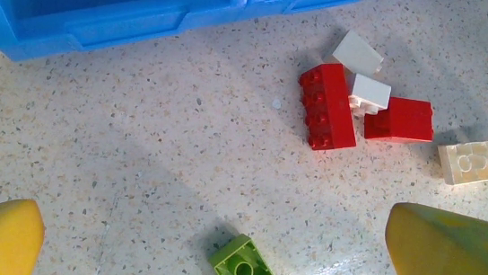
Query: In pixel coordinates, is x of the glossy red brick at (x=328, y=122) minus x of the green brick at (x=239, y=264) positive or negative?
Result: Positive.
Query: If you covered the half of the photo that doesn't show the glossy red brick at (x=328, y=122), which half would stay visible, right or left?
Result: Right.
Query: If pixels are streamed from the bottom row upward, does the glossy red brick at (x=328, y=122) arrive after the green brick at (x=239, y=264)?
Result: Yes.
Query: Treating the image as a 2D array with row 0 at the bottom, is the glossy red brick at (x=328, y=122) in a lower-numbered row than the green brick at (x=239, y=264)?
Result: No.
